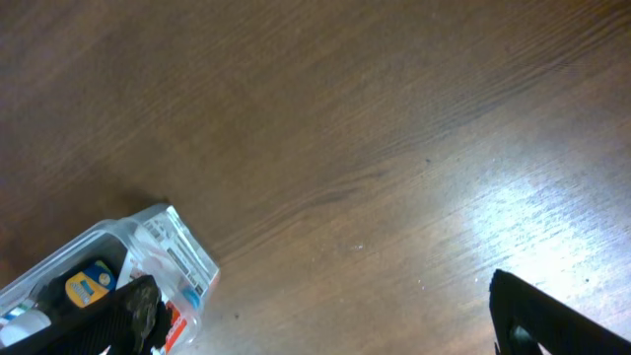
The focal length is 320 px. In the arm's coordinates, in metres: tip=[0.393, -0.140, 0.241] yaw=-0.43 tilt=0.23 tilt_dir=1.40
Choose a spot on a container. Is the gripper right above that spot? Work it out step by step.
Container: pixel (145, 243)
Spot straight below the gripper: (328, 161)
Gap right in the picture: about -0.155 m
Gap up in the picture: about -0.059 m
Picture right, in the arm's axes = (cos(yaw), sin(yaw)) = (cos(-0.43), sin(-0.43)) = (0.909, -0.417)
Picture up, in the arm's axes = (-sin(yaw), cos(yaw)) = (0.417, 0.909)
Move = gap right * picture right + gap up * picture up = -0.155 * (0.909, -0.417) + (-0.059) * (0.417, 0.909) = (-0.165, 0.011) m
Target = tip + move = (0.393, -0.140) + (-0.165, 0.011) = (0.228, -0.129) m
Length of the move = sqrt((-0.165)^2 + 0.011^2) = 0.165 m
Lined up (within 0.02 m)? 0.165 >= 0.02, so no
